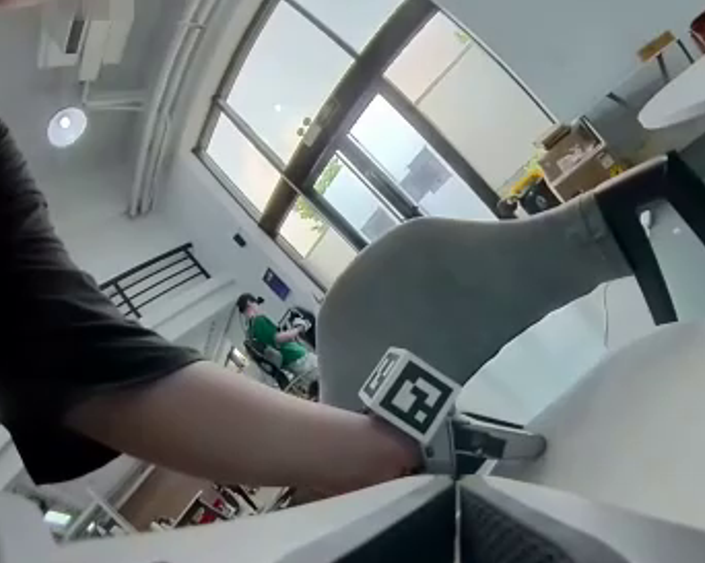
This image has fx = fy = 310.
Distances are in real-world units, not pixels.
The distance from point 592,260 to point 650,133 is 2.44 metres.
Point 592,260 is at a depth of 0.30 metres.
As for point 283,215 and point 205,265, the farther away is point 205,265.
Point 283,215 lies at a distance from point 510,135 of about 2.85 metres.
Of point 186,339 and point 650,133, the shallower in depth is point 650,133.
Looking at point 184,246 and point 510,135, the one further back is point 184,246.
